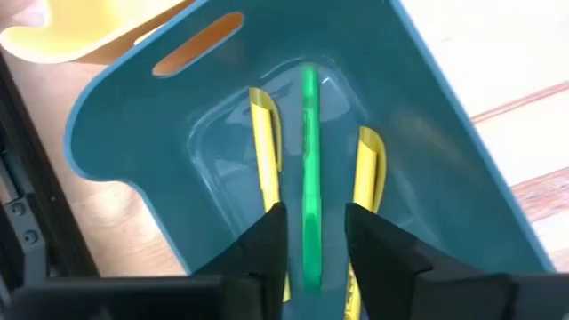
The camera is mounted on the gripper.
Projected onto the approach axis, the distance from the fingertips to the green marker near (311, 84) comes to 3.6 in.
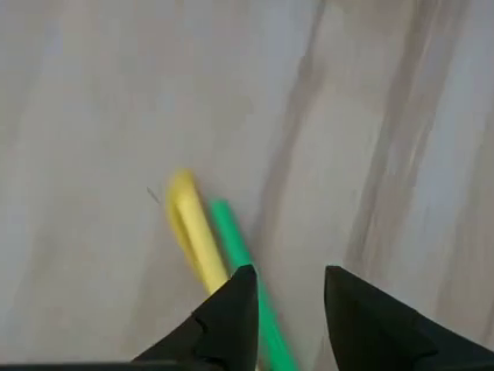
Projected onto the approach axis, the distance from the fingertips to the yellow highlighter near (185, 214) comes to 2.8 in.
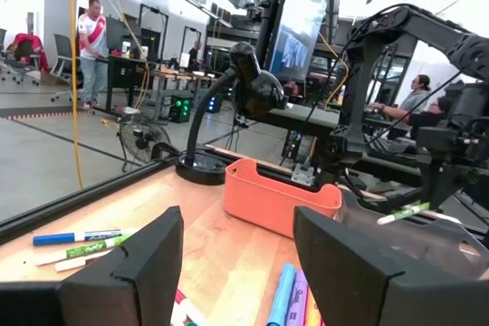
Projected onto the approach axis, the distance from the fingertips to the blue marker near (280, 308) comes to 6.1 in.
